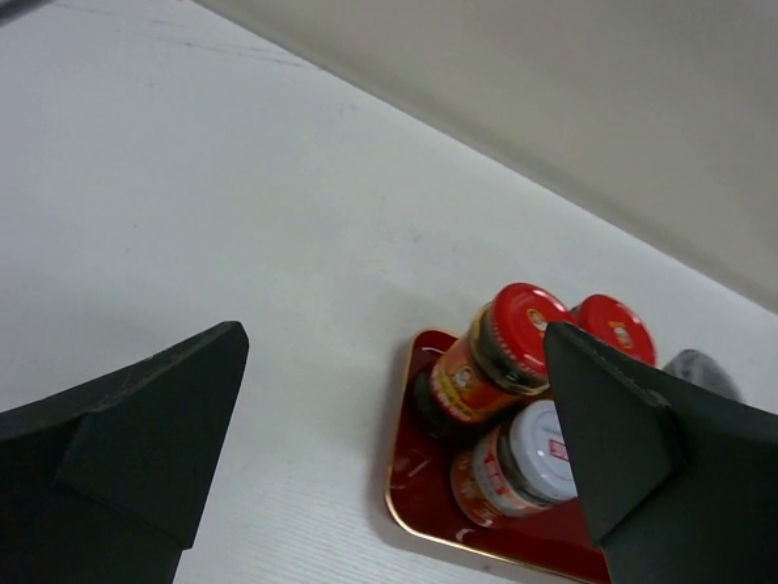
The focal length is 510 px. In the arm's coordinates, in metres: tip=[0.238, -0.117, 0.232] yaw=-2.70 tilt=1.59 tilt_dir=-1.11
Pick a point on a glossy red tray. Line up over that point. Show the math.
Glossy red tray: at (548, 541)
Where the gripper would land: (231, 527)
Offset right in the image ~ 0.231 m
Offset up in the image ~ 0.016 m, after correcting for the viewing angle (in raw pixels, the point is below the landing spot)
Image right, in the arm's axes = (cos(yaw), sin(yaw)) = (cos(-2.70), sin(-2.70)) = (-0.904, -0.427)
Image up, in the arm's axes = (-sin(yaw), cos(yaw)) = (0.427, -0.904)
Move = offset right * image right + offset up * image up = 0.231 * (-0.904, -0.427) + 0.016 * (0.427, -0.904) = (-0.202, -0.113) m
Target = tip + move = (0.238, -0.117) + (-0.202, -0.113) = (0.036, -0.230) m
Length of the move = sqrt((-0.202)**2 + (-0.113)**2) = 0.231 m
Already lined up (within 0.02 m)? 0.231 >= 0.02, so no
